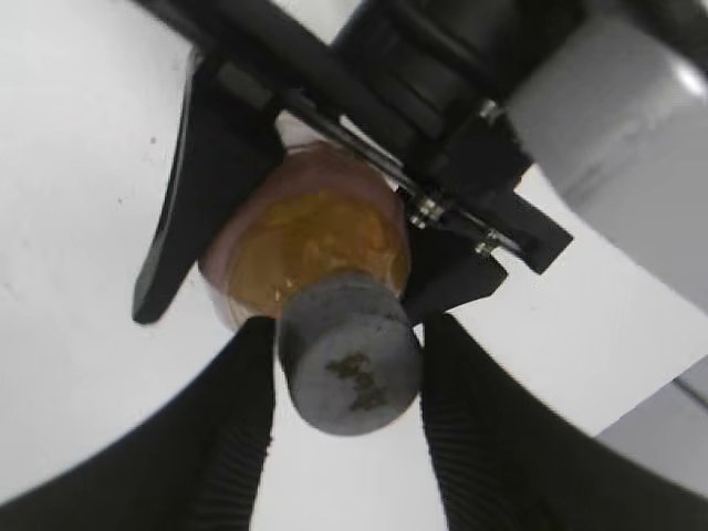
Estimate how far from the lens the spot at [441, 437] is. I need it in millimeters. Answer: Close to 103 mm.
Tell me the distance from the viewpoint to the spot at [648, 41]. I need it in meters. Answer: 0.063 m, roughly.
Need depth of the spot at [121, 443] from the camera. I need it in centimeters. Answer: 7.4 cm or so.
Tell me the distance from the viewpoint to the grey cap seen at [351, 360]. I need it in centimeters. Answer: It's about 10.1 cm away.
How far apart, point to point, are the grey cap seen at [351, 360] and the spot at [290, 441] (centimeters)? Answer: 30.5 cm
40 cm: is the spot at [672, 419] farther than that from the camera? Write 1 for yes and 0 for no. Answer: 1
